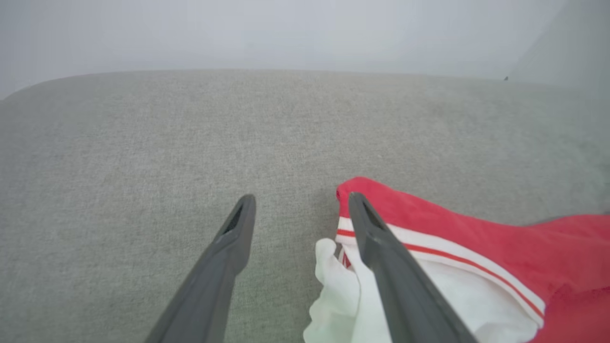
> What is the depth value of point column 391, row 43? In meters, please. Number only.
0.494
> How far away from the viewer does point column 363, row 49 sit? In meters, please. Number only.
0.493
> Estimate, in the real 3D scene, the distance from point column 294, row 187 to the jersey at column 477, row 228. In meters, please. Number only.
0.149
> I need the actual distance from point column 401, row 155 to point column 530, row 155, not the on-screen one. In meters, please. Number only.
0.174
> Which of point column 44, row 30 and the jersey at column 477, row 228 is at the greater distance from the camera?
point column 44, row 30
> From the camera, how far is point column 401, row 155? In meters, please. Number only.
0.245
